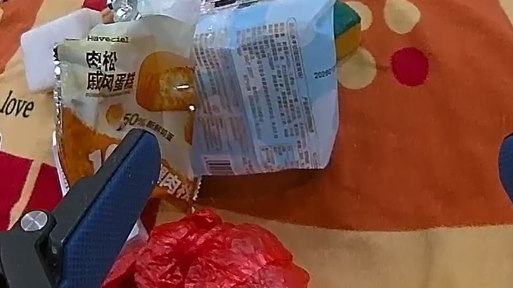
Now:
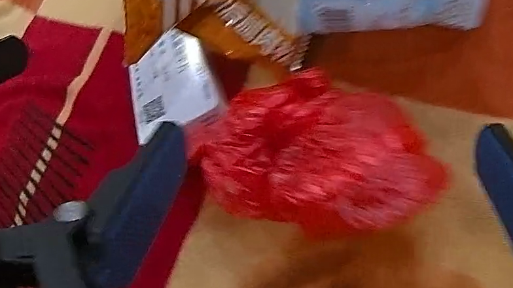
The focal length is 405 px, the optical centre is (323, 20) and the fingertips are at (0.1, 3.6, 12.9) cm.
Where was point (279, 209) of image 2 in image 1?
out of view
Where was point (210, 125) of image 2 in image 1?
[136, 250]
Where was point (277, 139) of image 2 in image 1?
[185, 260]
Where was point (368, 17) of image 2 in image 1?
[243, 166]
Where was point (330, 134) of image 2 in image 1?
[220, 255]
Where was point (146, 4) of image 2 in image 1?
[81, 164]
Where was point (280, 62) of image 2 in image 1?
[182, 198]
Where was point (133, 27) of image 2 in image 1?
[73, 181]
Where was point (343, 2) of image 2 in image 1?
[223, 156]
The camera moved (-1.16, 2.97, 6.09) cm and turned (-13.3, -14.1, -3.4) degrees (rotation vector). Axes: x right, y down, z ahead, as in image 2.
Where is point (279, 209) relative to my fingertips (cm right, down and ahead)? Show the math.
Same point in image 1: out of view, so can't triangulate
Depth ≈ 11.2 cm
Right of the camera ≈ -1.3 cm
Down from the camera ≈ 5.7 cm
Offset = (right, down, depth) − fingertips = (-1.3, 5.7, 11.2) − (0.1, 3.6, 12.9) = (-1.4, 2.1, -1.7) cm
Between the fingers? maybe
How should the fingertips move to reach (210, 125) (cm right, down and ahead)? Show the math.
Same point in image 1: (136, 250)
Lens distortion: too large to triangulate
Depth ≈ 17.7 cm
Right of the camera ≈ -5.2 cm
Down from the camera ≈ 4.9 cm
Offset = (right, down, depth) − fingertips = (-5.2, 4.9, 17.7) − (0.1, 3.6, 12.9) = (-5.3, 1.3, 4.8) cm
Between the fingers? no
